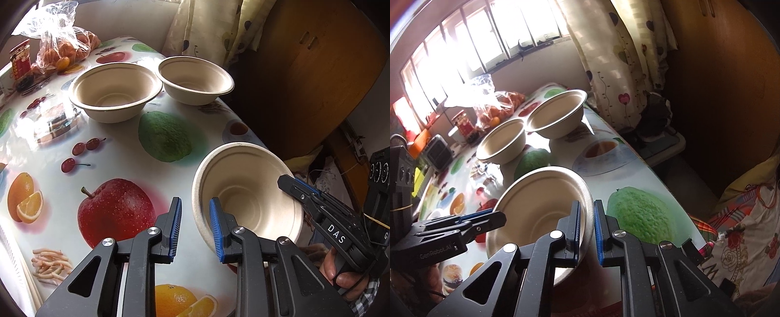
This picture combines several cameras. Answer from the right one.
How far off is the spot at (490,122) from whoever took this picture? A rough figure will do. 46 centimeters
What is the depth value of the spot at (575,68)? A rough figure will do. 65 centimeters
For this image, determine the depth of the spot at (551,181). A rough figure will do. 16 centimeters
